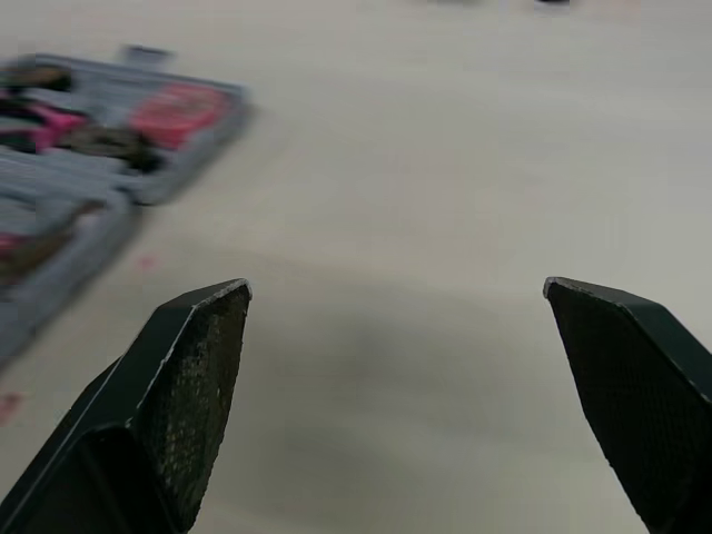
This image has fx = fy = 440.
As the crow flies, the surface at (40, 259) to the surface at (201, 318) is 16.8 cm.
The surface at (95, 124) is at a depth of 27.5 cm.
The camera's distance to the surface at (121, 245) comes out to 21.7 cm.
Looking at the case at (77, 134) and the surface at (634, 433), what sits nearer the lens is the surface at (634, 433).
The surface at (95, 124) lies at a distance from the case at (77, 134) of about 1.6 cm.
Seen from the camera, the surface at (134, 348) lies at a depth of 6.4 cm.
